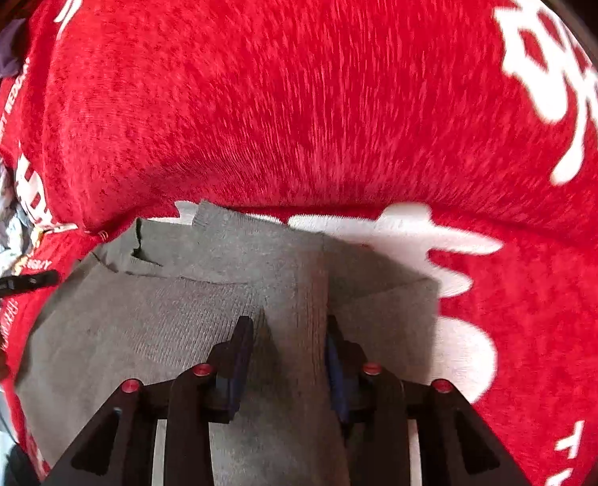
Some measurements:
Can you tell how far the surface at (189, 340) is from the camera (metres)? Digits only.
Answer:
0.128
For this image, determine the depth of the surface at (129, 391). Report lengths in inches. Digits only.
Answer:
2.2
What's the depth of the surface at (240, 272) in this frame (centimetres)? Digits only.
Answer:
16.4
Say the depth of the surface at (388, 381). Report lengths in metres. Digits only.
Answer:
0.068
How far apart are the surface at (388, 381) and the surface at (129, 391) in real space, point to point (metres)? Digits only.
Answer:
0.087
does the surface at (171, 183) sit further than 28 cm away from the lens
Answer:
nope
